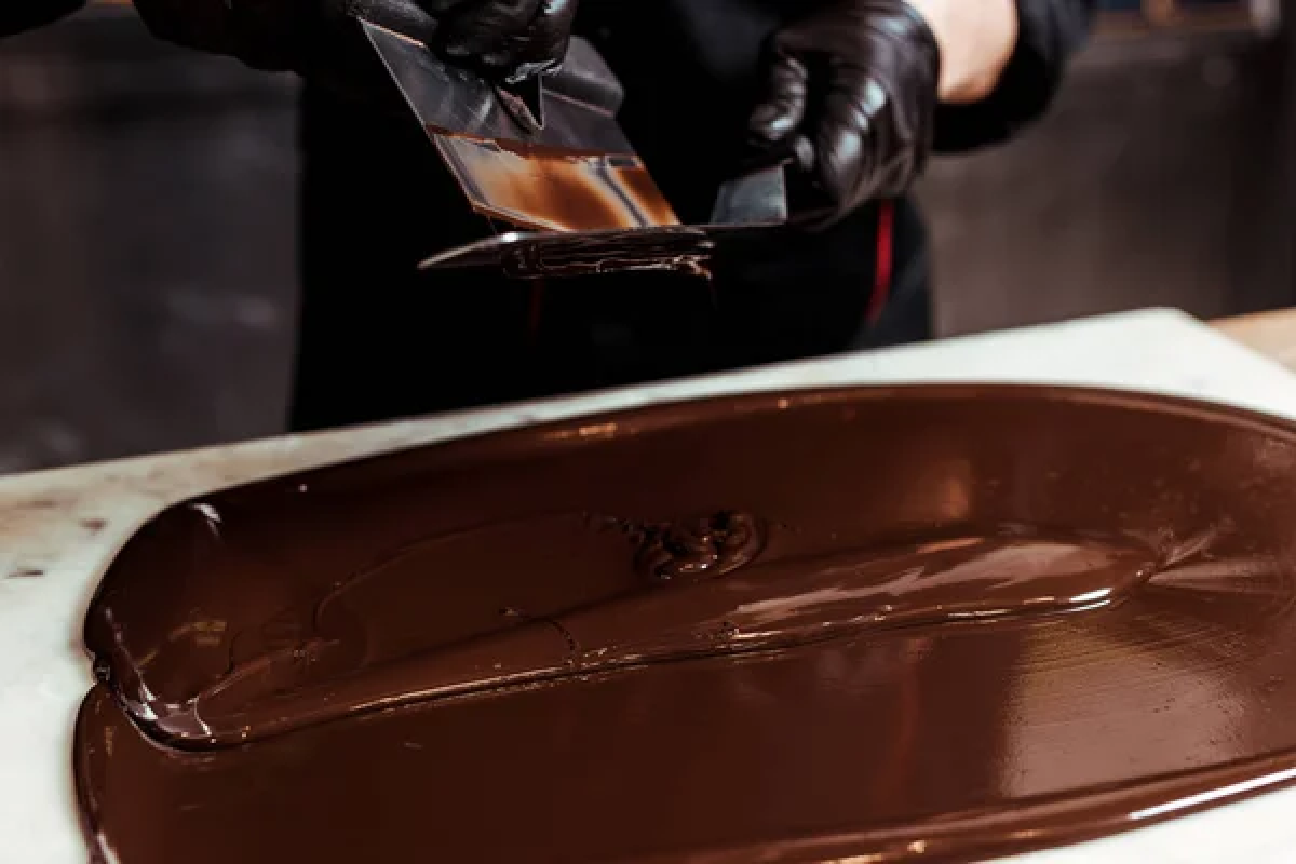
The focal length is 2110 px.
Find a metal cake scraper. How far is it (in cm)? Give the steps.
Position in the image: (530, 139)
Opposite edges: (359, 22), (677, 219)
Apparent span = √((677 - 359)² + (219 - 22)²) = 374 px
True span ≈ 20.0 cm
Distance = focal length · true span / apparent span = 2110 · 20.0 / 374 = 112.8 cm
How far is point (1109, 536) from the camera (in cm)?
114.9
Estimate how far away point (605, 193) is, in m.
1.168
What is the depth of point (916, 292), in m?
1.538
